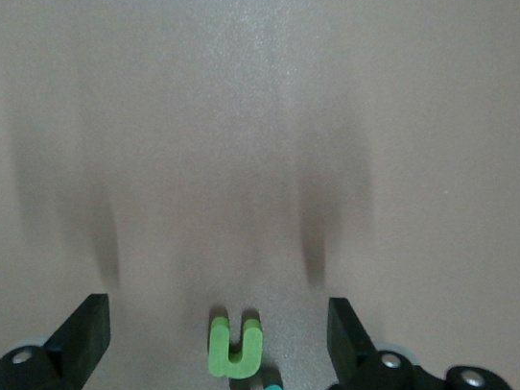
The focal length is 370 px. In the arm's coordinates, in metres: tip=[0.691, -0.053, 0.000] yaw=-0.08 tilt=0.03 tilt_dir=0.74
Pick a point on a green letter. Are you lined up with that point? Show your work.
Green letter: pixel (236, 366)
Spot straight below the gripper: (219, 310)
Offset right in the picture ≈ 0.007 m
Offset up in the picture ≈ -0.023 m
Picture right, in the arm's axes = (cos(yaw), sin(yaw)) = (cos(-0.08), sin(-0.08)) = (0.997, -0.080)
Picture up, in the arm's axes = (-sin(yaw), cos(yaw)) = (0.080, 0.997)
Move = offset right × picture right + offset up × picture up = 0.007 × (0.997, -0.080) + (-0.023) × (0.080, 0.997) = (0.005, -0.023) m
Goal = tip + move = (0.691, -0.053) + (0.005, -0.023) = (0.696, -0.076) m
Length of the move = √(0.005² + (-0.023)²) = 0.024 m
Lined up (within 0.02 m)? 0.024 ≥ 0.02, so no
